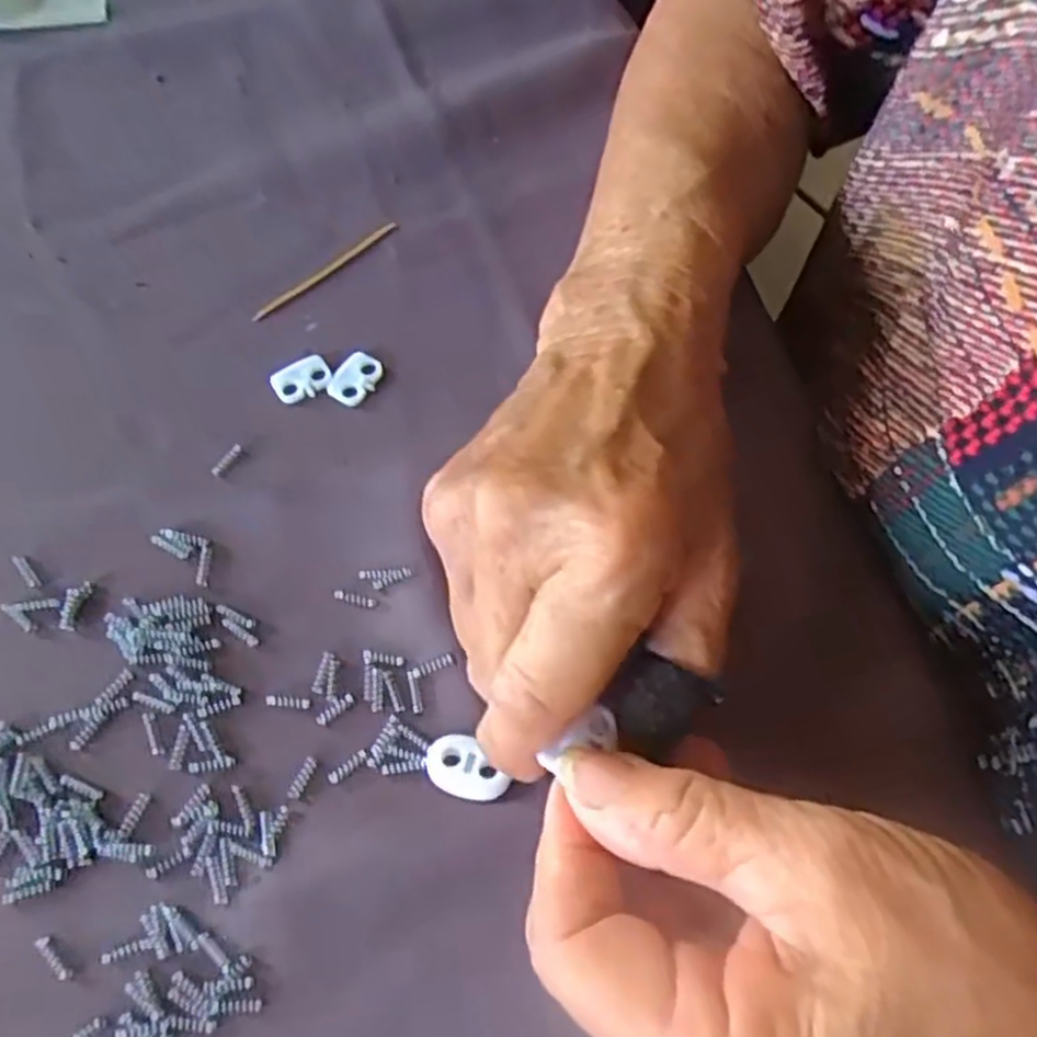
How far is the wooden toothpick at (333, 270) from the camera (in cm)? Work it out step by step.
Endpoints: (253, 322), (397, 223)
Actual span: about 6.0 cm
Span in pixels = sqrt((397 - 253)^2 + (322 - 223)^2) = 175 px
Focal length: about 810 px
Depth = focal length * actual span / span in pixels = 810 * 6.0 / 175 = 27.8 cm
